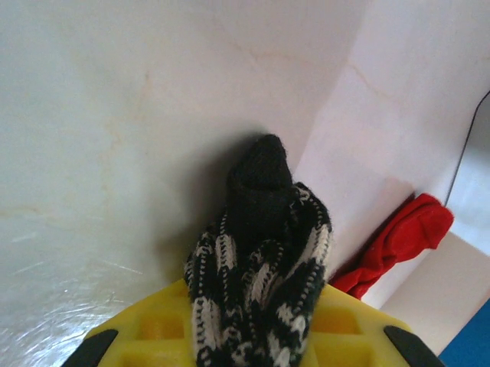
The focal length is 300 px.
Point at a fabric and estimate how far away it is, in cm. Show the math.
Pixel: (256, 277)
Edges: (199, 239), (325, 278)
Size in pixels = sqrt((325 - 199)^2 + (278 - 239)^2) = 132 px
Physical size: about 3.1 cm
Depth = focal length * physical size / size in pixels = 300 * 3.1 / 132 = 7.0 cm
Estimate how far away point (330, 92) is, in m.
0.092
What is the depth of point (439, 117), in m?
0.173
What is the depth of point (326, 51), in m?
0.081
